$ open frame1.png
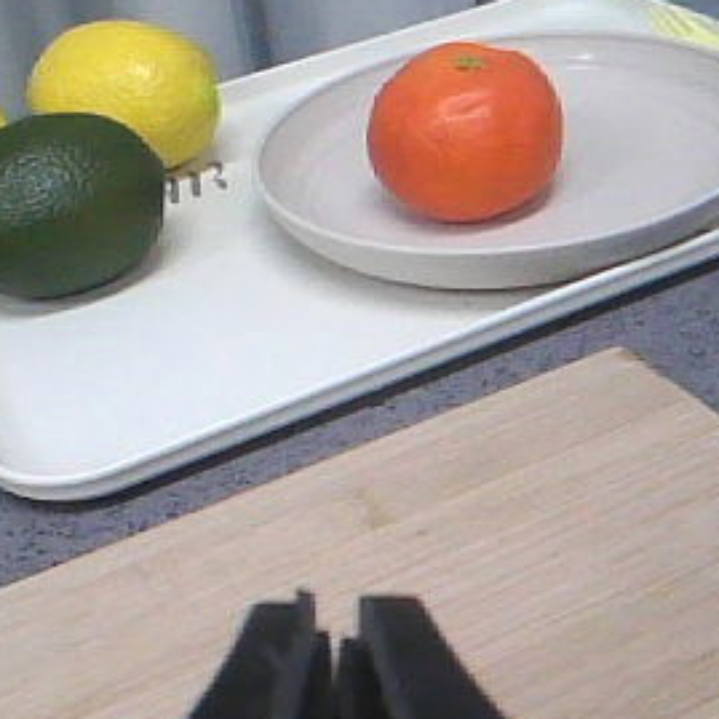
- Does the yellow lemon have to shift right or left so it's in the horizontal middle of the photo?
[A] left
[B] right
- [B]
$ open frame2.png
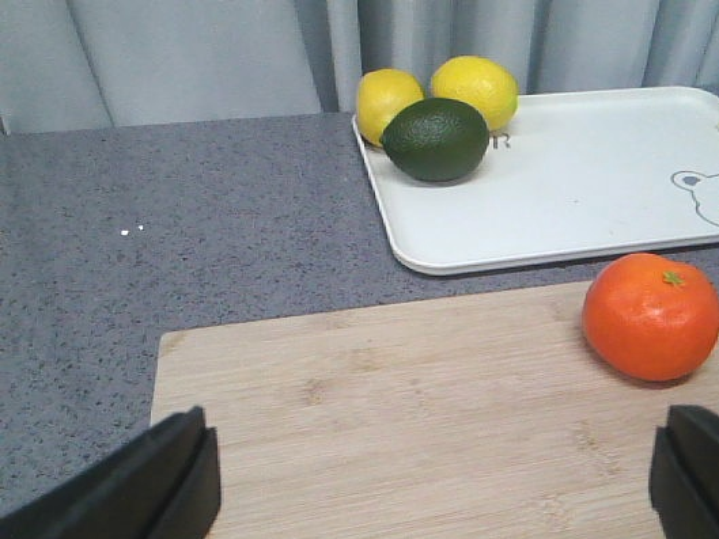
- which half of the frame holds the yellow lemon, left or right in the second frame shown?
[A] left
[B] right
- [B]
